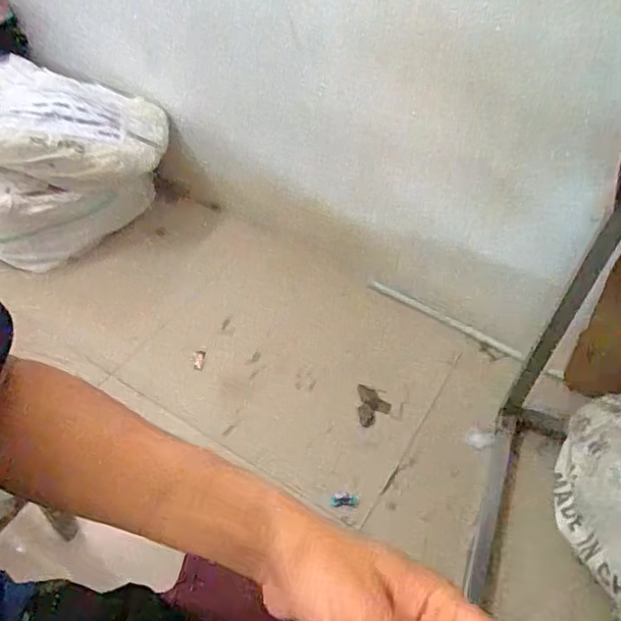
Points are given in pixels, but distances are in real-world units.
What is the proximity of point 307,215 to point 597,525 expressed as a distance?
91.1 centimetres

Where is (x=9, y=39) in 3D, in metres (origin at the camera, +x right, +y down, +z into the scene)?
(-0.706, -0.637, 1.385)

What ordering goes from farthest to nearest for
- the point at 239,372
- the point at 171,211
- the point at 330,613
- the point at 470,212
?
the point at 171,211
the point at 239,372
the point at 470,212
the point at 330,613

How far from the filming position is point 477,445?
119.0 centimetres

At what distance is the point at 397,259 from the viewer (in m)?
1.416

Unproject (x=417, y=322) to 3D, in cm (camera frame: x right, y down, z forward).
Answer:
(25.5, 2.8, 143.3)

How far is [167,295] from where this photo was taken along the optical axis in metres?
1.480

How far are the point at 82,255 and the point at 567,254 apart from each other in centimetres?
108.6

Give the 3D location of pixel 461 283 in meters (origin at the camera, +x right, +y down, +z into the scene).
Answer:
(0.338, -0.060, 1.347)

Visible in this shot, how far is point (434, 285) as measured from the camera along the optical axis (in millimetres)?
1391

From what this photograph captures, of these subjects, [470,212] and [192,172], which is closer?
[470,212]

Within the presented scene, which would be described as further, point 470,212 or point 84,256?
point 84,256

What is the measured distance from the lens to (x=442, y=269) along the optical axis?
1354 millimetres

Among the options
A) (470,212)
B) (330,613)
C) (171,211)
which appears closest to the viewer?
(330,613)

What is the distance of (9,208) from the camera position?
132.0cm

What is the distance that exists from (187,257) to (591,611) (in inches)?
44.33

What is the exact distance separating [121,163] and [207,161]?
11.57 inches

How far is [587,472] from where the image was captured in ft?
3.374

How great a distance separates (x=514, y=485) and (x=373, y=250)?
0.597 meters

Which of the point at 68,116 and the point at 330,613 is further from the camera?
the point at 68,116

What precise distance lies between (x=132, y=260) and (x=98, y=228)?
11.2cm

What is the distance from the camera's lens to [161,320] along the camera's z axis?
57.34 inches

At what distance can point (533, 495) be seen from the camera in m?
1.210
